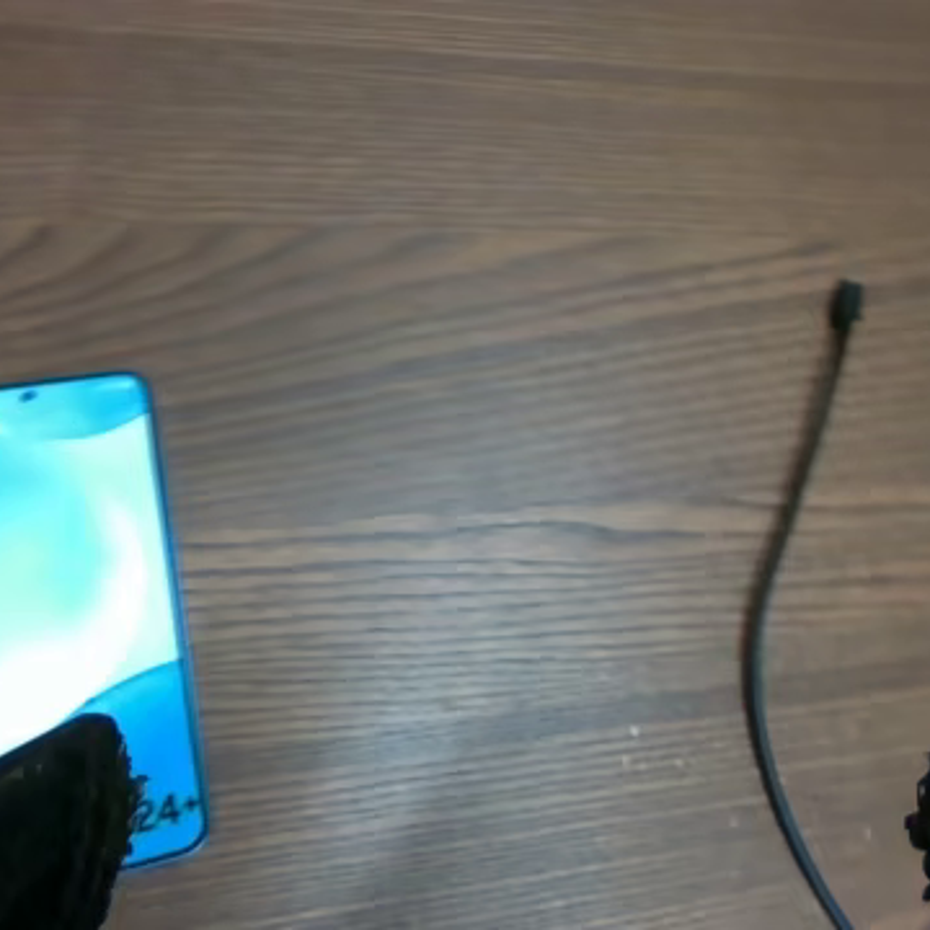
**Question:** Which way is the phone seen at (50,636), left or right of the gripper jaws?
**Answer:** left

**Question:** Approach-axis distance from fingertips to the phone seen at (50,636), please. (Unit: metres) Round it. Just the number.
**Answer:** 0.14

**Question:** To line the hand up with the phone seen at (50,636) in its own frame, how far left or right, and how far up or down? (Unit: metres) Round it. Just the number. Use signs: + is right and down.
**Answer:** -0.15, 0.09

